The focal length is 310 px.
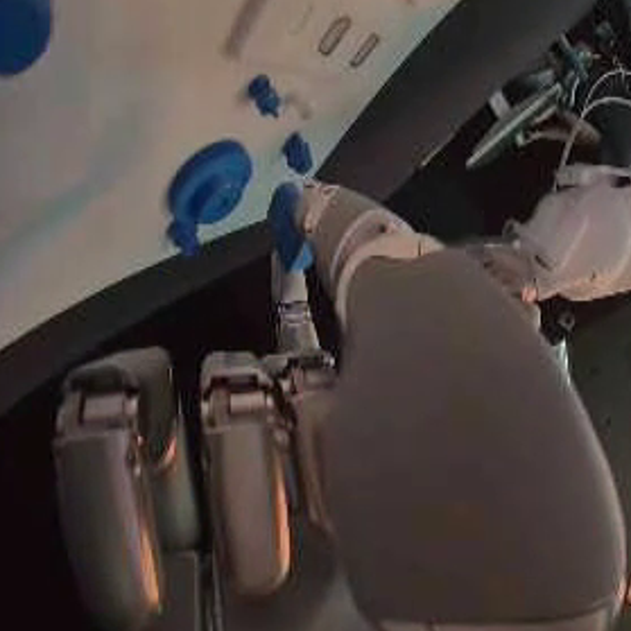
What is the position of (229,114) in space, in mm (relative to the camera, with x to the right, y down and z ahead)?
(-53, -94, 164)

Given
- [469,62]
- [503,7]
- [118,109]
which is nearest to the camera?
[118,109]

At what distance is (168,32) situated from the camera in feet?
0.310

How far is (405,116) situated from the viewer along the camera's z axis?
1.114 feet

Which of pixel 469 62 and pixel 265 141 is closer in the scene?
pixel 265 141

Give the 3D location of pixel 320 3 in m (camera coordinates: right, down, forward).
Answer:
(-0.003, -0.123, 0.121)

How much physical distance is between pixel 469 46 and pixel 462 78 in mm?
74

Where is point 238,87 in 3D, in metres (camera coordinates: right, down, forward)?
(-0.045, -0.100, 0.150)

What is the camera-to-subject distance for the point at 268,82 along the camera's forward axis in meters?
0.158

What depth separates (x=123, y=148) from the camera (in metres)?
0.128

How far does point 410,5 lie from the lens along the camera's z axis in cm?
15.4

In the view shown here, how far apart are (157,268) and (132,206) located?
9.6 centimetres

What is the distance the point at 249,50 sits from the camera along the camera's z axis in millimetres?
125

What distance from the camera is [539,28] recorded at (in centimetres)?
28.0

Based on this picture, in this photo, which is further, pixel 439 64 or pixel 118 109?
pixel 439 64

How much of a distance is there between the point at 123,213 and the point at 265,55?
11.1 centimetres

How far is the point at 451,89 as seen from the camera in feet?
1.114

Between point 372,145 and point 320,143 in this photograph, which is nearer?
point 320,143

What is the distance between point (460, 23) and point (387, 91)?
8.7 cm

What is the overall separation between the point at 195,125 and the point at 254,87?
0.121 ft

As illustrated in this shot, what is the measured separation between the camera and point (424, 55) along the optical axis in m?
0.229

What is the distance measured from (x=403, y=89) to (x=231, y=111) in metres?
0.197

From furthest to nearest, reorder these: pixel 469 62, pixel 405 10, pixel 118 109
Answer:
pixel 469 62, pixel 405 10, pixel 118 109
